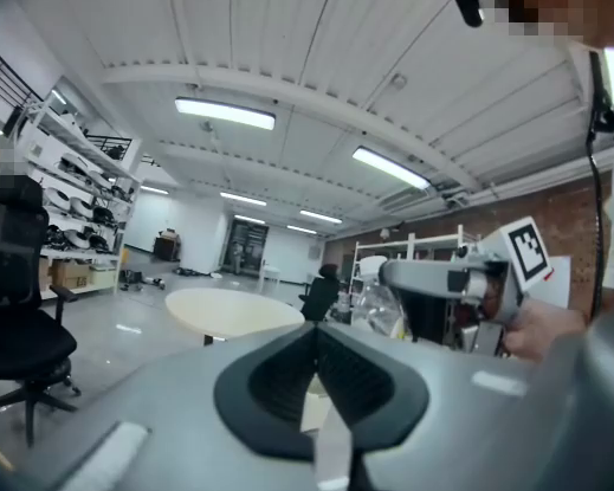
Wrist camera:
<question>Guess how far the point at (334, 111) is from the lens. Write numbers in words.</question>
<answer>five feet</answer>
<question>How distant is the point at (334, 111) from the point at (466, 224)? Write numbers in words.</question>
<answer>nine feet</answer>
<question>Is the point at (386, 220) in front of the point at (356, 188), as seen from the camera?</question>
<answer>no</answer>
